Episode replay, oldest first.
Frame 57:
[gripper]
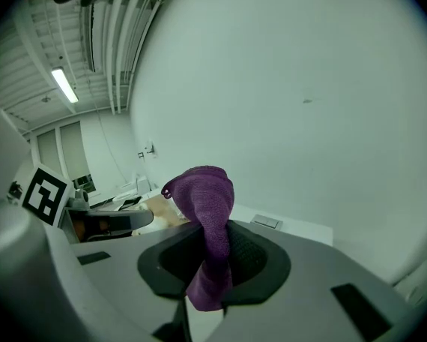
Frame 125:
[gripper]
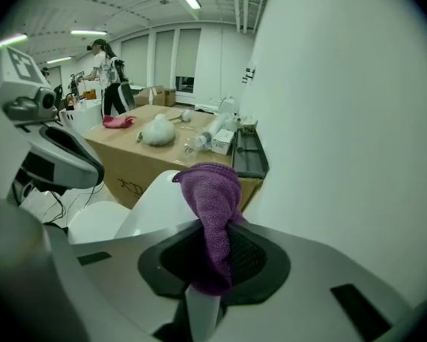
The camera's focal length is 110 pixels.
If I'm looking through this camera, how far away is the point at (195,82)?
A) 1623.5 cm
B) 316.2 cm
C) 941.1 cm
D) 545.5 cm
B)
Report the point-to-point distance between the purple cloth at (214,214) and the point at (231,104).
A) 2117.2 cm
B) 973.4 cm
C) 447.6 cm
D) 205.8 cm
D)
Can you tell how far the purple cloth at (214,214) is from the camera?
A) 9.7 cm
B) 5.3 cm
A)
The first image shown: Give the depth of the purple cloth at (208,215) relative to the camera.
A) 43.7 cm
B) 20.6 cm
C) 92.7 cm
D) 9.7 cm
D)
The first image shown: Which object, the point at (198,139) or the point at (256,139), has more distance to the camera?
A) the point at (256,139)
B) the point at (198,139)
B)
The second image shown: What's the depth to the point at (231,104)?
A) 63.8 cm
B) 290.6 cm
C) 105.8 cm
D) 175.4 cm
D)
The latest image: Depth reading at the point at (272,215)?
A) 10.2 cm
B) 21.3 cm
B)
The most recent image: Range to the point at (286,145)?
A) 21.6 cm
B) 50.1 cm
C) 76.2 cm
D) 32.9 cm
A)
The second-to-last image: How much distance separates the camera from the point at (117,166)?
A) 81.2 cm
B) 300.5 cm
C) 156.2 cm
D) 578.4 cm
B)
